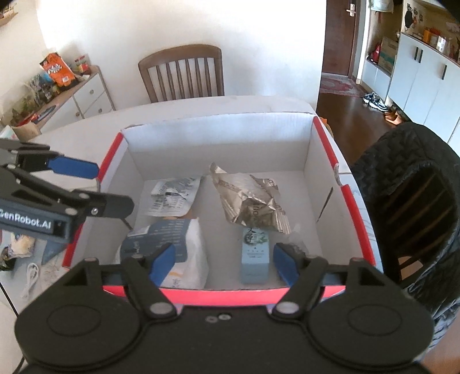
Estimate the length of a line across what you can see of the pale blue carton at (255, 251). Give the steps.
Real size ≈ 6.5 cm
Edge pixels: (254, 284), (257, 228)
Apparent size = √((257 − 254)² + (284 − 228)²) = 56 px
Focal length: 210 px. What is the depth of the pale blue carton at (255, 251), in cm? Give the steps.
Distance = focal length × real size ÷ apparent size = 210 × 6.5 ÷ 56 = 24.4 cm
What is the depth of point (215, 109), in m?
0.478
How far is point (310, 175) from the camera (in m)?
0.292
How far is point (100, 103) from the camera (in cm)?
102.4
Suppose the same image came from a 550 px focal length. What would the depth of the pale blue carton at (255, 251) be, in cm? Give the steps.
Distance = focal length × real size ÷ apparent size = 550 × 6.5 ÷ 56 = 63.8 cm
